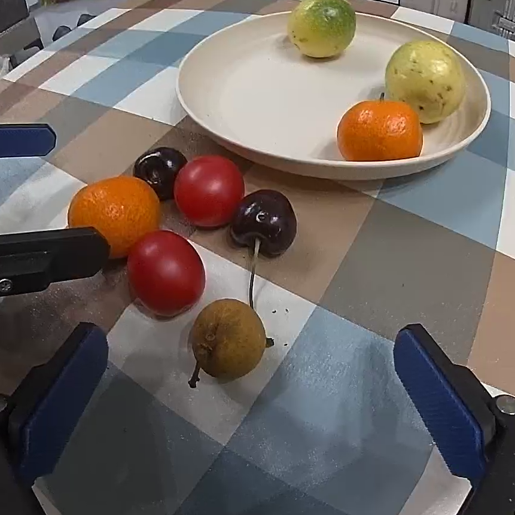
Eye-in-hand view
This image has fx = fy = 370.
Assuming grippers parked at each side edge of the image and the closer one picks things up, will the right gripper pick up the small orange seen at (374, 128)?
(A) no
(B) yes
B
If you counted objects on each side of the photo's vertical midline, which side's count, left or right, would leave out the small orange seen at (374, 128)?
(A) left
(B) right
A
